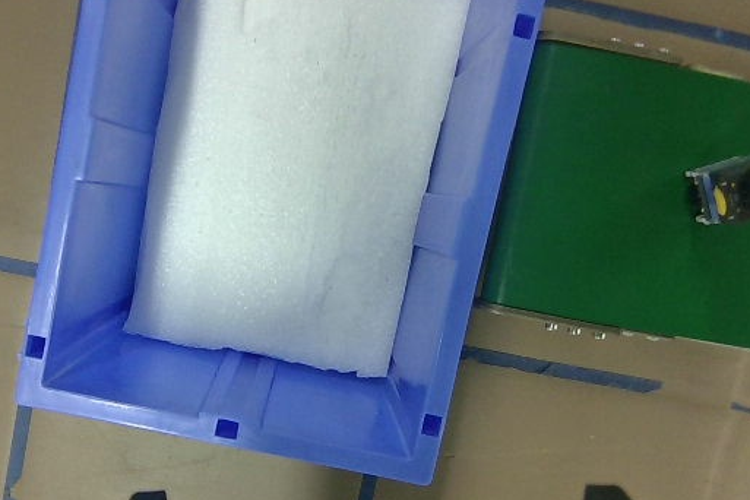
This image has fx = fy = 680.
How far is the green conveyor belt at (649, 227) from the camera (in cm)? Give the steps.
Real size ≈ 14.8 cm
Edge pixels: (630, 329), (681, 68)
Apparent size = √((681 - 630)² + (329 - 68)²) = 266 px
Depth = focal length · real size / apparent size = 680 · 14.8 / 266 = 37.8 cm
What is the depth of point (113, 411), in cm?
31.8
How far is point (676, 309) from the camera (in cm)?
38.7
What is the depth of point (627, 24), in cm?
44.1
